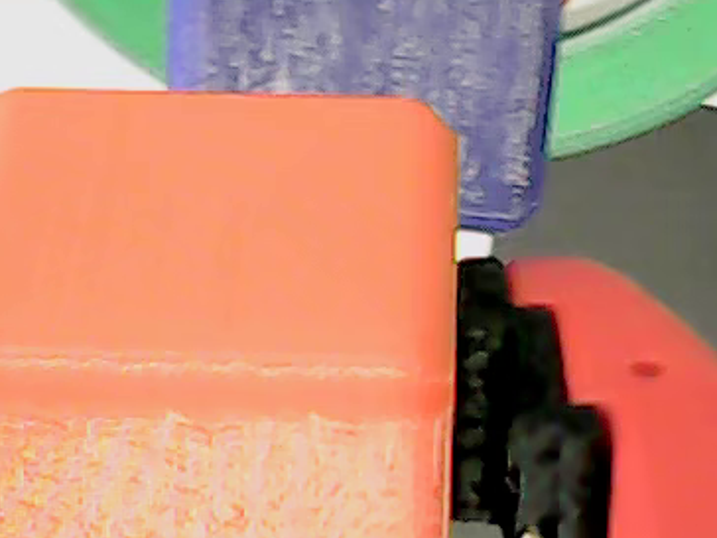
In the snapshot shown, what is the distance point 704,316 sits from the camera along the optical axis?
5.74 inches

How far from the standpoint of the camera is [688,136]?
13.8 cm

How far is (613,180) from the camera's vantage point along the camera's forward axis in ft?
0.47

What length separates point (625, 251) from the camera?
0.474 ft
